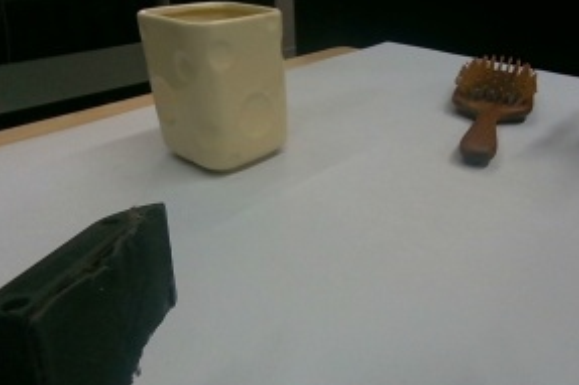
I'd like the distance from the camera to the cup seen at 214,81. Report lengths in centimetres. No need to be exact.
29 cm
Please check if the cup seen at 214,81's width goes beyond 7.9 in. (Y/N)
N
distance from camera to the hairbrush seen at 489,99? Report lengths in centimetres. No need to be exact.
44 cm
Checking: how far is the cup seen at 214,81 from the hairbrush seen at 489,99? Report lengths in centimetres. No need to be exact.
28 cm
